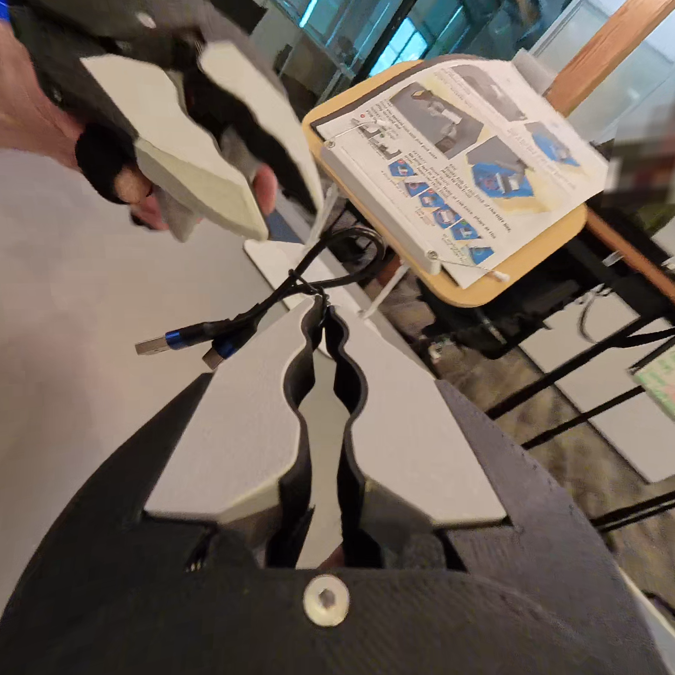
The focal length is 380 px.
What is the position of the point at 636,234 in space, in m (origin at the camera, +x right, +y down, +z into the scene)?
(1.032, -0.356, 1.346)

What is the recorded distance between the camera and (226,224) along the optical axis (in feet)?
0.479

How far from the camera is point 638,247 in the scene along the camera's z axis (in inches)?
53.77

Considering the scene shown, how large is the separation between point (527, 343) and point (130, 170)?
4694 mm

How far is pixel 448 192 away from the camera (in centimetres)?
47.0

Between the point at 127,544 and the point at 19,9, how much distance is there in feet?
0.643

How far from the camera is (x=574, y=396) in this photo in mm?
4161

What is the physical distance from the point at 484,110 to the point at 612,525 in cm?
237.6

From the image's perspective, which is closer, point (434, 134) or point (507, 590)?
point (507, 590)

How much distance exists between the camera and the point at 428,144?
49.4 centimetres

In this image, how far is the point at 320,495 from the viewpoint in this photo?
340 millimetres

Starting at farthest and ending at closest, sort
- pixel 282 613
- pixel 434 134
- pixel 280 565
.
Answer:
pixel 434 134 > pixel 280 565 > pixel 282 613

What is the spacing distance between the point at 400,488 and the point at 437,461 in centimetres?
1.0

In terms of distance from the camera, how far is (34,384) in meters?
0.249

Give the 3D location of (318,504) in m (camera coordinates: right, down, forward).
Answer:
(-0.018, 0.148, 0.332)

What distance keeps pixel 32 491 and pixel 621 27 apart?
304.6 centimetres

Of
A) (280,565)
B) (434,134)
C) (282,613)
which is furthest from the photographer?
(434,134)

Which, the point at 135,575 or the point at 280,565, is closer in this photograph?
the point at 135,575

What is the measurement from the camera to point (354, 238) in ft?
9.630

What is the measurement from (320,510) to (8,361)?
26.3 centimetres

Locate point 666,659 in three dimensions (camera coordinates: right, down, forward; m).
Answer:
(0.313, 0.308, 0.368)

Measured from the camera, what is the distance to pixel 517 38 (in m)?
3.889

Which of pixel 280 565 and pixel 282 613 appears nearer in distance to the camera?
pixel 282 613
